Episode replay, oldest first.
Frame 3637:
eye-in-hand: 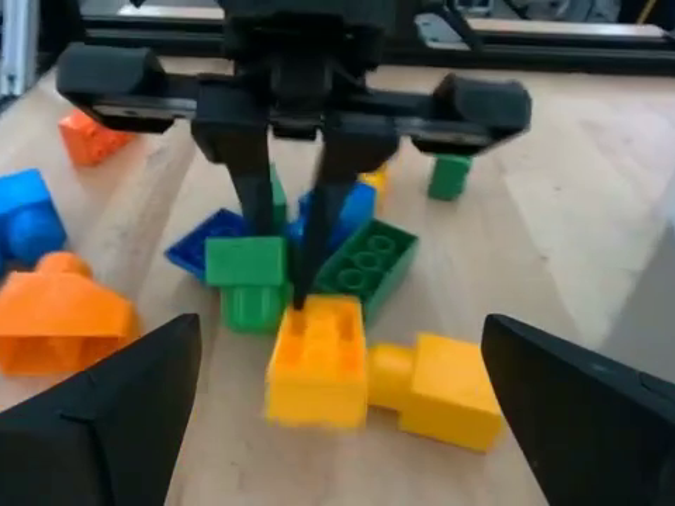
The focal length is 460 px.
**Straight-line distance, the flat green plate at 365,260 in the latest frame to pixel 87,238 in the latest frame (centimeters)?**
Straight line: 16.8cm.

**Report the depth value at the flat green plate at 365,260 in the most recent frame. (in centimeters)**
About 24.2cm from the camera.

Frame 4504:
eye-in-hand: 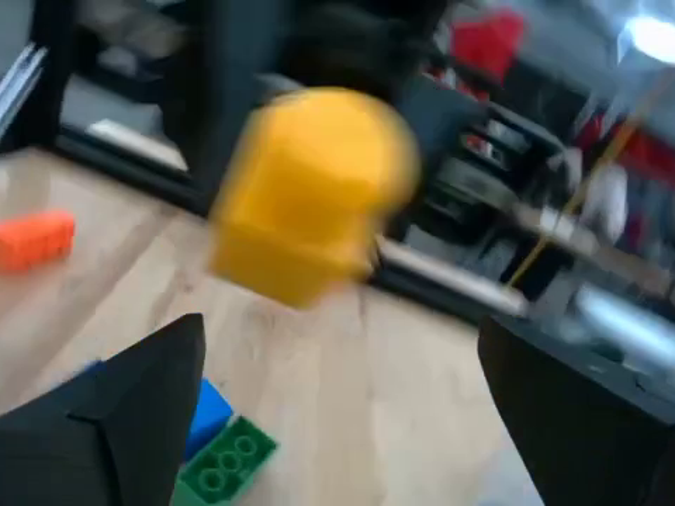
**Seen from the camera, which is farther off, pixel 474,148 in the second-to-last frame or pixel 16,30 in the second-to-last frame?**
Farther: pixel 16,30 in the second-to-last frame

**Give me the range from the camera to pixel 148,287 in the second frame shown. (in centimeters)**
I'd say 37.9cm.

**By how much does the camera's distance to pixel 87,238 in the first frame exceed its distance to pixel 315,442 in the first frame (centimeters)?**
by 7.7cm

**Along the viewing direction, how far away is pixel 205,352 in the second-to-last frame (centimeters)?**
It's 21.5cm away.

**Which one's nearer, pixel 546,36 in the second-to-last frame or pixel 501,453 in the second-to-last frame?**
That would be pixel 501,453 in the second-to-last frame.

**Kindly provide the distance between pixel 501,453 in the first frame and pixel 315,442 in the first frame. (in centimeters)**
approx 7.7cm

